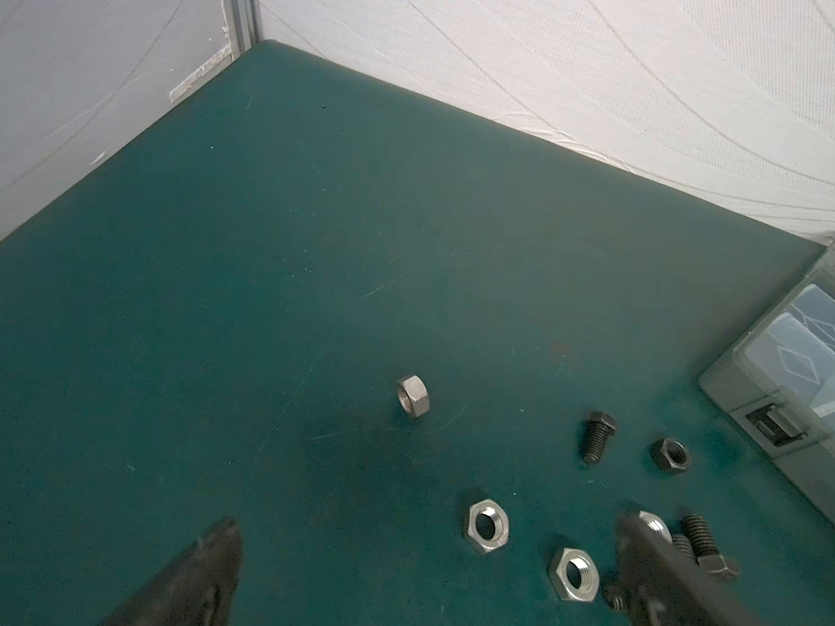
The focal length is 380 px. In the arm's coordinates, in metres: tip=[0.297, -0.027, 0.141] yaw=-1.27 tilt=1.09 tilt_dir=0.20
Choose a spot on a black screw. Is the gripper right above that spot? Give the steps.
Black screw: at (600, 422)
Where the gripper would land: (374, 584)
Error right in the picture ~ 0.148 m
Error up in the picture ~ 0.089 m
Picture right, in the arm's axes = (cos(yaw), sin(yaw)) = (cos(-1.27), sin(-1.27)) = (0.296, -0.955)
Picture up, in the arm's axes = (-sin(yaw), cos(yaw)) = (0.955, 0.296)
Move = error right * picture right + error up * picture up = 0.148 * (0.296, -0.955) + 0.089 * (0.955, 0.296) = (0.129, -0.115) m
Target = tip + move = (0.297, -0.027) + (0.129, -0.115) = (0.426, -0.142) m
Length of the move = sqrt(0.129**2 + (-0.115)**2) = 0.173 m
Lined up (within 0.02 m)? 0.173 >= 0.02, so no
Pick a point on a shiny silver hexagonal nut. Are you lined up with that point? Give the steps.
Shiny silver hexagonal nut: at (570, 556)
Where the gripper would land: (374, 584)
Error right in the picture ~ 0.111 m
Error up in the picture ~ 0.013 m
Picture right, in the arm's axes = (cos(yaw), sin(yaw)) = (cos(-1.27), sin(-1.27)) = (0.296, -0.955)
Picture up, in the arm's axes = (-sin(yaw), cos(yaw)) = (0.955, 0.296)
Move = error right * picture right + error up * picture up = 0.111 * (0.296, -0.955) + 0.013 * (0.955, 0.296) = (0.045, -0.102) m
Target = tip + move = (0.297, -0.027) + (0.045, -0.102) = (0.342, -0.129) m
Length of the move = sqrt(0.045**2 + (-0.102)**2) = 0.111 m
Lined up (within 0.02 m)? 0.111 >= 0.02, so no
